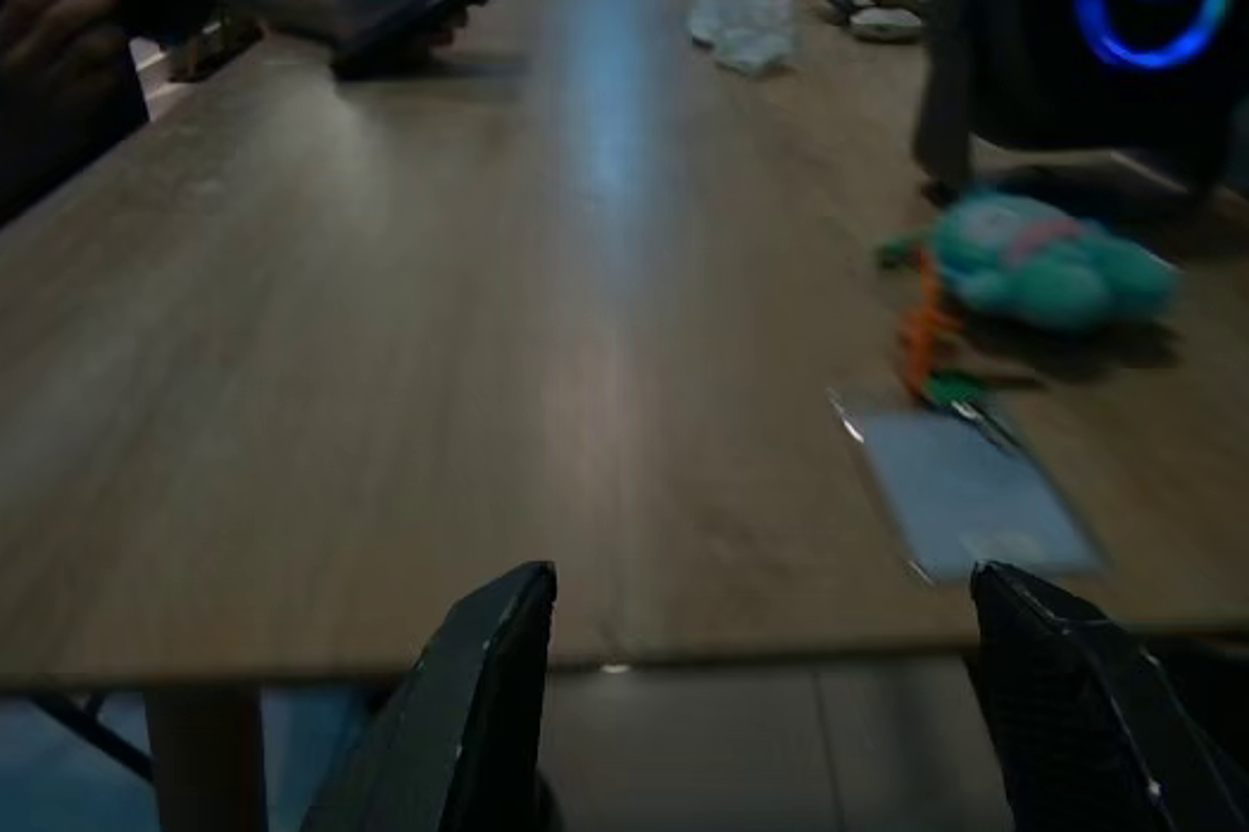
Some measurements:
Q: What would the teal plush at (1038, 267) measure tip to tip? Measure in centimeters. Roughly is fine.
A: 10 centimeters
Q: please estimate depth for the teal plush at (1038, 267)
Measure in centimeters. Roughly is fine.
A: 39 centimeters
